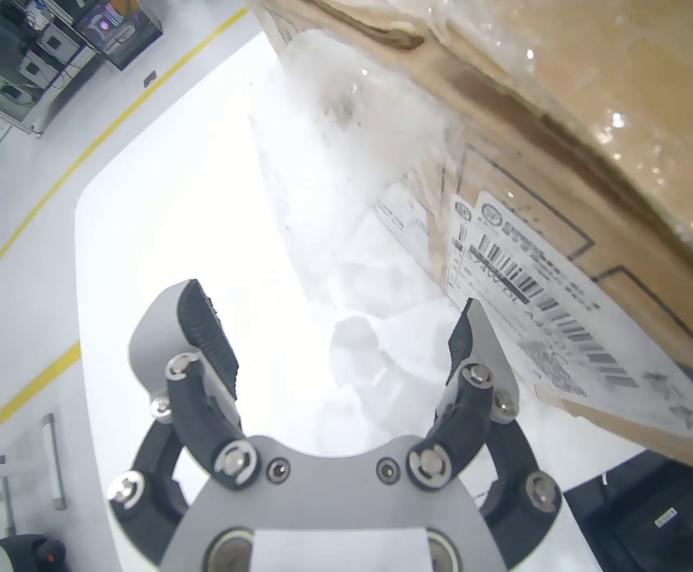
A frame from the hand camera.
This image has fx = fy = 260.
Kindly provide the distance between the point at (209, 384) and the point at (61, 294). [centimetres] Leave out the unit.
208
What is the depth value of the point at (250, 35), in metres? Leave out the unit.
1.41
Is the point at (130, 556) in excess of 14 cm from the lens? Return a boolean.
true
